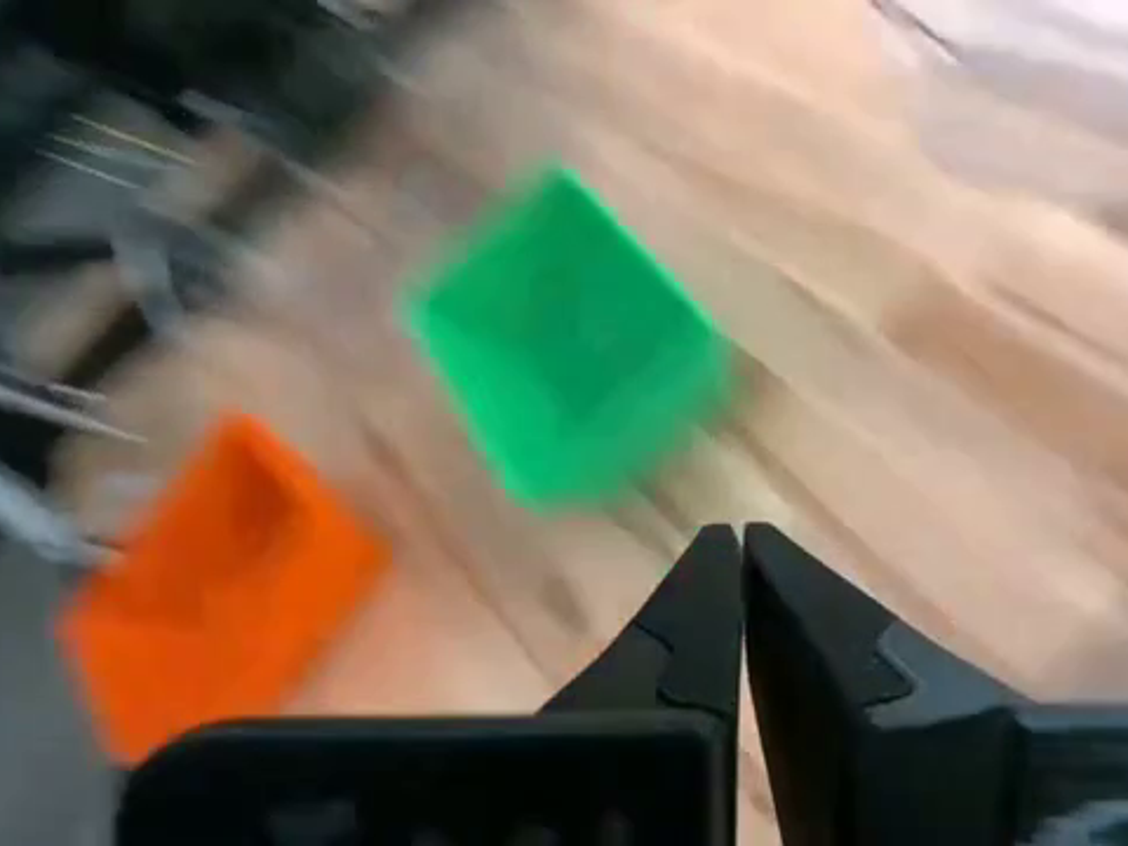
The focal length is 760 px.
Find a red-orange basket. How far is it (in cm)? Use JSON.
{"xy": [198, 626], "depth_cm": 45.0}
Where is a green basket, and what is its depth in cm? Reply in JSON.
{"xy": [574, 348], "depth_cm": 41.7}
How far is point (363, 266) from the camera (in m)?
0.54
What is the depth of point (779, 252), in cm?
39.6
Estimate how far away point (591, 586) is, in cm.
36.9
